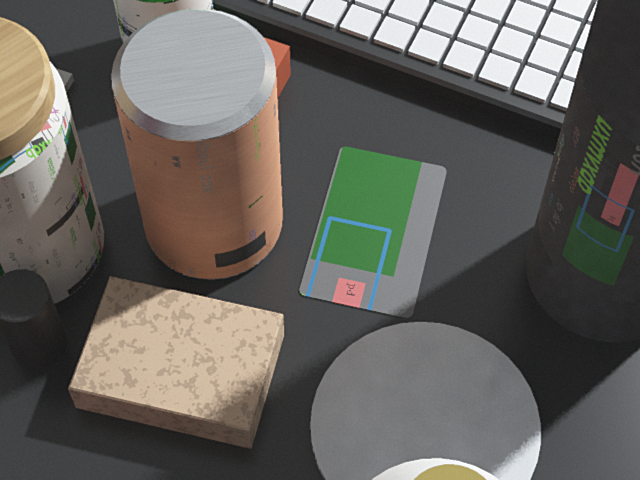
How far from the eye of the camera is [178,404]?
555mm

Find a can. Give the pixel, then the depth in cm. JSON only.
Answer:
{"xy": [202, 140], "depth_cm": 50.9}

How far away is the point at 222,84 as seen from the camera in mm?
517

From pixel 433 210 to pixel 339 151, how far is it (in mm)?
57

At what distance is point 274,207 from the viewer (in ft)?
1.934

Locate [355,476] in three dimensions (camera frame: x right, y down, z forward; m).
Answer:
(0.015, 0.101, 0.558)

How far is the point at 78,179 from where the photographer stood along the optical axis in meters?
0.553

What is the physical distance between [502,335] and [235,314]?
0.403 feet

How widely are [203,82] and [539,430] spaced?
210 millimetres

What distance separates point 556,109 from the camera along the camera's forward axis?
0.643m

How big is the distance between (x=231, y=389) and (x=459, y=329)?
11.0 cm

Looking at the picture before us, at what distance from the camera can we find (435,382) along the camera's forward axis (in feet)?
1.904

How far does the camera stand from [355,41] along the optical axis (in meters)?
0.665

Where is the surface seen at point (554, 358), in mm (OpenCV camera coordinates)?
(106, 54, 591)

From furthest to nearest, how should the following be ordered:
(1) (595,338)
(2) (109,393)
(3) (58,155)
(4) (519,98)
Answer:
(4) (519,98), (1) (595,338), (2) (109,393), (3) (58,155)

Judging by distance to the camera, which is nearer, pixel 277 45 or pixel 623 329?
pixel 623 329

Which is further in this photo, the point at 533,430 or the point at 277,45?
the point at 277,45

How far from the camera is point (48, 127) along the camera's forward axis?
51.2cm
